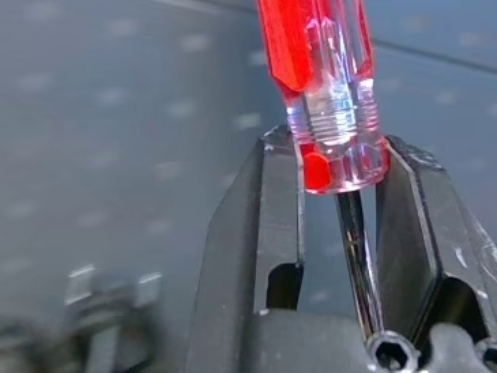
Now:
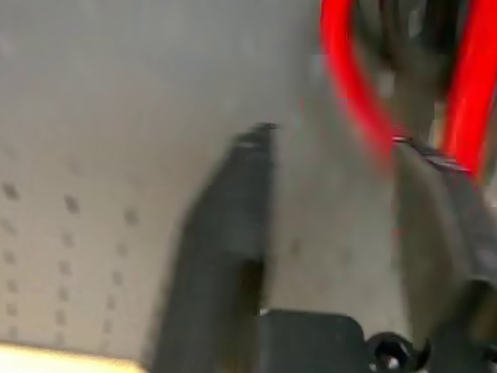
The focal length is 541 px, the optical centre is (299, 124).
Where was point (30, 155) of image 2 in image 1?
out of view
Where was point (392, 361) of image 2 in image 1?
on the gripper
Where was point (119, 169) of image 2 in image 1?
out of view
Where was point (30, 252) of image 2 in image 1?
out of view
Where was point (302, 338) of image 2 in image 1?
on the gripper
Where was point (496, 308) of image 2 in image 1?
on the gripper
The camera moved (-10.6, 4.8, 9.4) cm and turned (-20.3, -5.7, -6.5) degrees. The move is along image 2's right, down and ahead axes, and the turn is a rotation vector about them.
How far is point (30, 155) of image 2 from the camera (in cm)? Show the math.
Match in image 1: out of view, so can't triangulate
Depth ~ 19.7 cm
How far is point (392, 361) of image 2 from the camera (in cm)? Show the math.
Match in image 1: it moves with the camera, so can't triangulate
Depth ~ 6.6 cm
